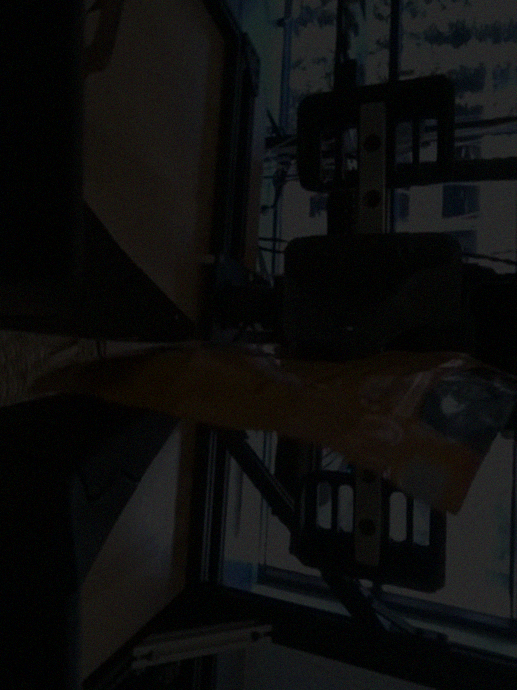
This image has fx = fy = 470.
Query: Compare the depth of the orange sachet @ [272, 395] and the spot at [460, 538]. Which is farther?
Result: The spot at [460, 538] is more distant.
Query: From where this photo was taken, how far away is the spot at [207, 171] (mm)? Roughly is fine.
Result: It's 574 mm away.
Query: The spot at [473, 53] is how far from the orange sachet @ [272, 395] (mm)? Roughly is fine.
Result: 3472 mm
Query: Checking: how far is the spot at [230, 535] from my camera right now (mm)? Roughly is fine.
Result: The spot at [230, 535] sits about 637 mm away.
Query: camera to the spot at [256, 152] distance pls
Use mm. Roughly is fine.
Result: I'd estimate 694 mm.
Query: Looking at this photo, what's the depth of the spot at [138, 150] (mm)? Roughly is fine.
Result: Estimated at 435 mm.
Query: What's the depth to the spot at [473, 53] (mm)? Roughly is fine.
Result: About 2740 mm.
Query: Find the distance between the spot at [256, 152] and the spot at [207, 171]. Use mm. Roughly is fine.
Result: Looks like 154 mm.
